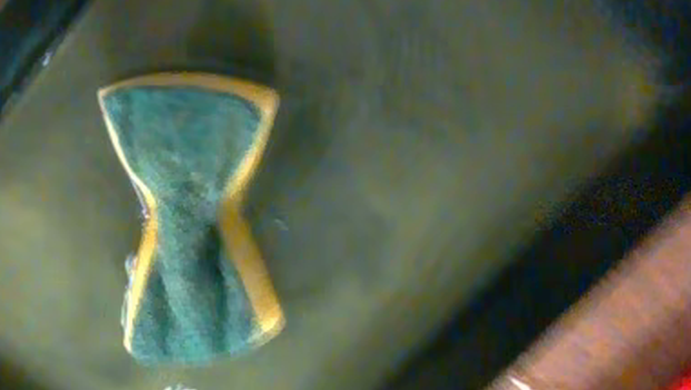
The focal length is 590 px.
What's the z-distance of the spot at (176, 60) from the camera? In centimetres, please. Depth: 19cm.
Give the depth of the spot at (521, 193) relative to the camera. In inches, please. Estimated at 9in.
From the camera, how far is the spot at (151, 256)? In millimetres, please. Roughly 174mm.
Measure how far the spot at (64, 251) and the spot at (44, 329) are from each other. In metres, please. Best guess: 0.03m.
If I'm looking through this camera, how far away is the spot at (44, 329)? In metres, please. Looks like 0.20m.
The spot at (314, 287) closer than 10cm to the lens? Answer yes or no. No
